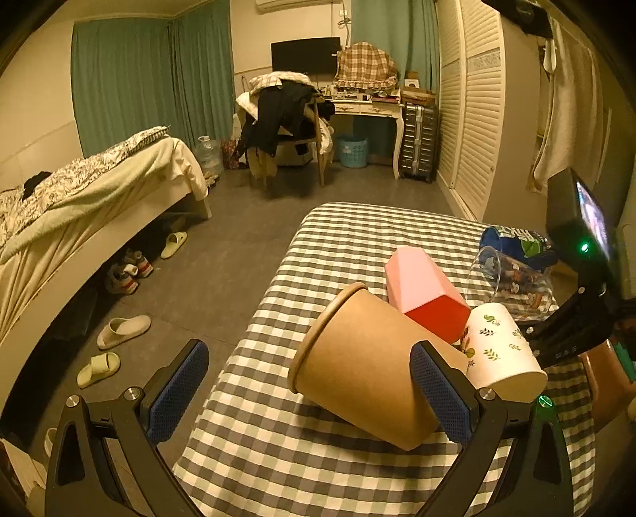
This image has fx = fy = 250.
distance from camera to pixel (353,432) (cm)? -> 14.5 cm
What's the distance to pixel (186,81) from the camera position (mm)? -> 2229 mm
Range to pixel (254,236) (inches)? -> 52.7 in
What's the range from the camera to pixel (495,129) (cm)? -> 77.0 cm
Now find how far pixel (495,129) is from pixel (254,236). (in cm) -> 141.9 cm
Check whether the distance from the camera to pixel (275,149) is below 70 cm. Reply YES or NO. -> NO
